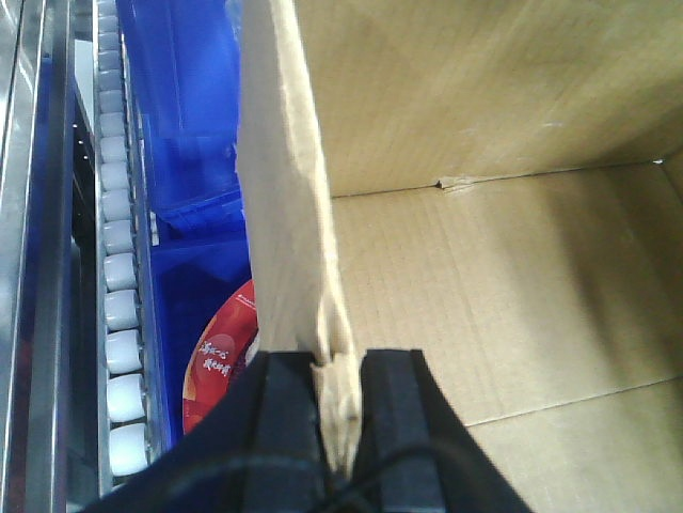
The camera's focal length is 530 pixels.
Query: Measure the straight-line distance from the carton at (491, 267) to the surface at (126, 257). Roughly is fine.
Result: They're about 32 cm apart.
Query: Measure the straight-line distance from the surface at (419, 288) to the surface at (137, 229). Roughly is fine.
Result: They're about 29 cm apart.
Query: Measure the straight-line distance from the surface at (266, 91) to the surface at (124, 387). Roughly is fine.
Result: They're about 35 cm apart.
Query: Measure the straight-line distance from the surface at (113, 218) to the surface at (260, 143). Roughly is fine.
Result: They're about 41 cm apart.
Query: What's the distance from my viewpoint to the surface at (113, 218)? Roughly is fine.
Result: I'd estimate 51 cm.
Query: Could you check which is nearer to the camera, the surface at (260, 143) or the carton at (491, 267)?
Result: The surface at (260, 143) is closer to the camera.
